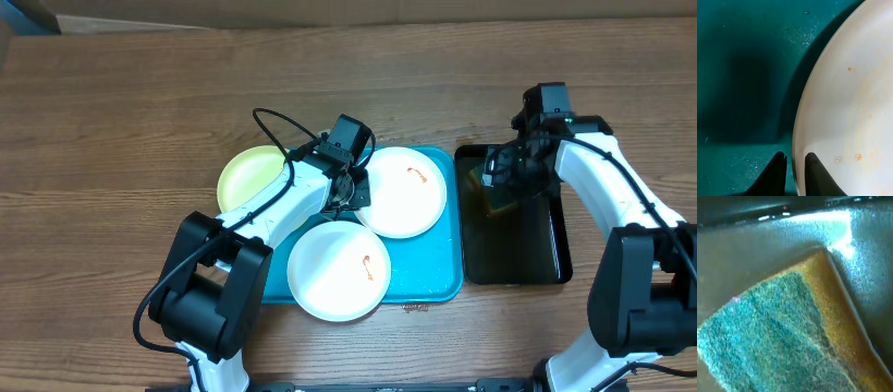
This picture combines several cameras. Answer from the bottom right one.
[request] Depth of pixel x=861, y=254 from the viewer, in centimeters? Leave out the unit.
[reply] 12.8
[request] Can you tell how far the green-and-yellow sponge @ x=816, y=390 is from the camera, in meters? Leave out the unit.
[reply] 0.115
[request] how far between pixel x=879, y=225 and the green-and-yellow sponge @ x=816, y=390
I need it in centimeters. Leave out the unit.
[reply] 6.3
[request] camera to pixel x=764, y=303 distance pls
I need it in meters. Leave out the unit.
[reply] 0.110
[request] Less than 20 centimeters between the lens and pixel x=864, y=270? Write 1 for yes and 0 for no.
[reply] 1
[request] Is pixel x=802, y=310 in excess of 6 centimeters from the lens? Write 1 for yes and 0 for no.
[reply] 1
